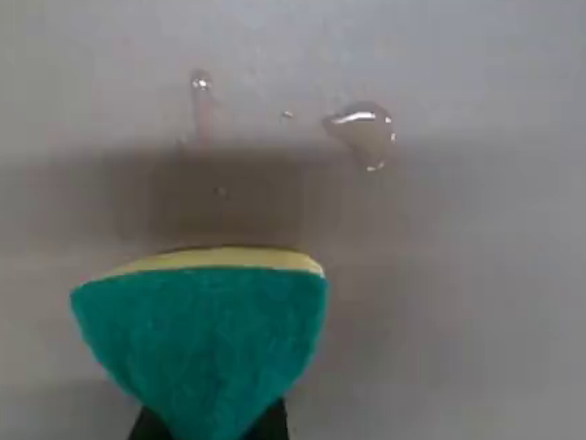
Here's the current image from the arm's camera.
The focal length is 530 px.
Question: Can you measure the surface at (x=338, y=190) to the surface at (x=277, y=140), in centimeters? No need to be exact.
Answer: ~2 cm

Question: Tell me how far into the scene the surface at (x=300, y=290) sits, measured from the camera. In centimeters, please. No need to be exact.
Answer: Maybe 12 cm.

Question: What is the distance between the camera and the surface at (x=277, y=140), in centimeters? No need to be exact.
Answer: I'd estimate 15 cm.

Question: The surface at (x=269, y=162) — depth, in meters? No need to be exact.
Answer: I'd say 0.15 m.

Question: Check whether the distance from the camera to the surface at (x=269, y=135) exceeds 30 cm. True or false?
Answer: False

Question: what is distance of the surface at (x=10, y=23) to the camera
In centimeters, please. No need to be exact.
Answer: Its depth is about 14 cm.

